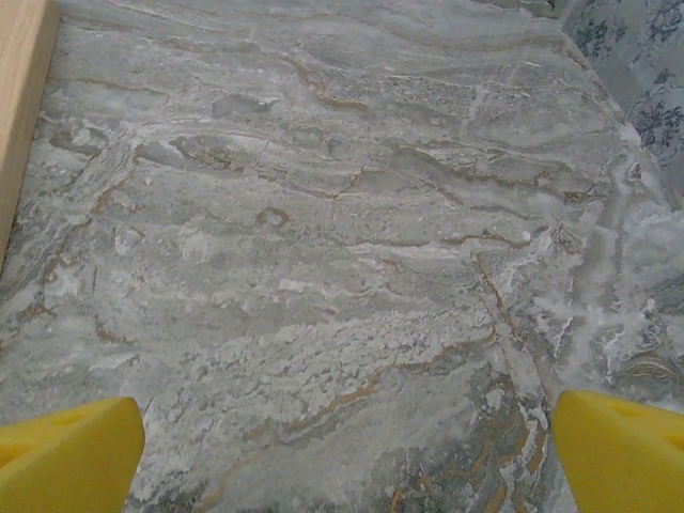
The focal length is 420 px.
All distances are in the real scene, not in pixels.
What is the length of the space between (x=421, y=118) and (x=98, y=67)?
185 mm

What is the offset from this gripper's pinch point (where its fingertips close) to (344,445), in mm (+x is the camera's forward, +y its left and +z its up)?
(51, 1, -30)

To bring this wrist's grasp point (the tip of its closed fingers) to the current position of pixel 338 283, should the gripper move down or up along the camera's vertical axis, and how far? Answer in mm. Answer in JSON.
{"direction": "up", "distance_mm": 24}

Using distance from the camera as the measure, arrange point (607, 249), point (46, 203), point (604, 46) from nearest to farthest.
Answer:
point (46, 203) < point (607, 249) < point (604, 46)

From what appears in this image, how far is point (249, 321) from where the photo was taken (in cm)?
16.4

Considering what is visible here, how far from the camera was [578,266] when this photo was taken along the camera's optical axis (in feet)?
0.657

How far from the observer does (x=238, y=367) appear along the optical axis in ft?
0.505

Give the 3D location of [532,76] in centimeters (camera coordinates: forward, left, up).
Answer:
(28.4, -13.0, 12.4)

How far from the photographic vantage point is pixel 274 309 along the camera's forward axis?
0.552ft

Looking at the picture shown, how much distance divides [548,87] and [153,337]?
0.929 feet

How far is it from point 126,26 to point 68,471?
0.271 meters

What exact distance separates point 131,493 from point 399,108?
0.732 ft

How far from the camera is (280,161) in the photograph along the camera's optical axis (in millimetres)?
211

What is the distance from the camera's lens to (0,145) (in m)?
0.176

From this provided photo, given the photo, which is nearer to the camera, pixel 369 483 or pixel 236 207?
pixel 369 483

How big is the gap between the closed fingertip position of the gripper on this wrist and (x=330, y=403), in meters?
0.061

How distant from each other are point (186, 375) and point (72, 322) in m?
0.049

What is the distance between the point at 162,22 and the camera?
0.262 metres

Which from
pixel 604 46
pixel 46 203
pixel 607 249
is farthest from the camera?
pixel 604 46

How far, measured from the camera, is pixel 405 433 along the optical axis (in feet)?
0.490

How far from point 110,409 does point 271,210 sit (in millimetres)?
123

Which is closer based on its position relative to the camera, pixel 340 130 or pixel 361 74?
pixel 340 130

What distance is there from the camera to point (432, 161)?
225 millimetres

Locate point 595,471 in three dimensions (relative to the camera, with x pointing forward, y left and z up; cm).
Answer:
(8.0, -4.9, -4.2)

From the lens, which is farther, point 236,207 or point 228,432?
point 236,207

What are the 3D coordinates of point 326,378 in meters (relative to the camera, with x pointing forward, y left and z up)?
(0.156, 0.006, -0.046)

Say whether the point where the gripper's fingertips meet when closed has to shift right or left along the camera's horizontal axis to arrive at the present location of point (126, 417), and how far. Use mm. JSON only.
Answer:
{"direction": "left", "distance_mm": 48}
